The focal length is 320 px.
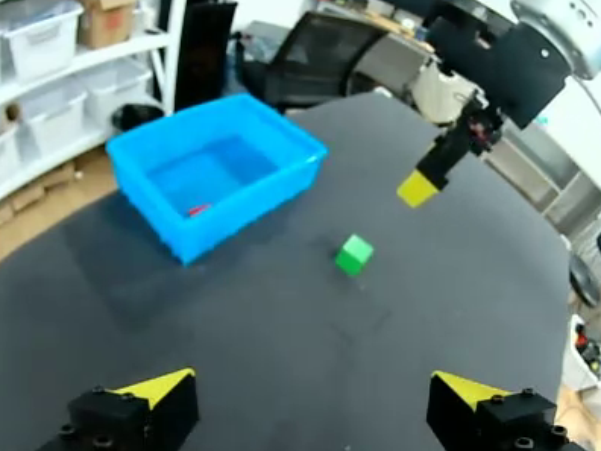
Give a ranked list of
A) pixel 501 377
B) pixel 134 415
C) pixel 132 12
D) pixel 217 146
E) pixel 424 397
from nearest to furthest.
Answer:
pixel 134 415 → pixel 424 397 → pixel 501 377 → pixel 217 146 → pixel 132 12

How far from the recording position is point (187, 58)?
1.485m

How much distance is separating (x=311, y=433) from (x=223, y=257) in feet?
0.672

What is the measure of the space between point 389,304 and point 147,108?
4.590ft

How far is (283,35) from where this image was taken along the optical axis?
1872mm

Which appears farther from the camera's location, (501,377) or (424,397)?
(501,377)

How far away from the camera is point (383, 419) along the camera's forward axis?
26.8 centimetres

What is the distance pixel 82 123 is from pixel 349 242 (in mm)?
1387

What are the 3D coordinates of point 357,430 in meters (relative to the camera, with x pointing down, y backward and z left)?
(0.193, -0.256, -0.053)

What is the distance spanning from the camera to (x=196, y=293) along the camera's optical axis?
0.307m

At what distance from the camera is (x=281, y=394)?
26.3 centimetres

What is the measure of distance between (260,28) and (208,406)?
2.219m

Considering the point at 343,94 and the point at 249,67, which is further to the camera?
the point at 343,94

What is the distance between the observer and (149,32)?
1182mm

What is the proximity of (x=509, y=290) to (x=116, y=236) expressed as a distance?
23.11 inches

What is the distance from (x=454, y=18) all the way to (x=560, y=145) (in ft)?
4.666

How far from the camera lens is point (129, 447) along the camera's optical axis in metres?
0.058

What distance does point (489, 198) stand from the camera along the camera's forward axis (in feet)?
2.068

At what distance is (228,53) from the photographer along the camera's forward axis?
5.547 feet

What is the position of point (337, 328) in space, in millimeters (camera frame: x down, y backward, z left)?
(109, -326, -39)

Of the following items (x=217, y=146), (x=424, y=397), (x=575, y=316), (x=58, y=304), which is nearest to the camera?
(x=58, y=304)

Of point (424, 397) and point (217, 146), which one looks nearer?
point (424, 397)

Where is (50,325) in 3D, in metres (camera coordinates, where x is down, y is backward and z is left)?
(0.089, -0.232, 0.246)
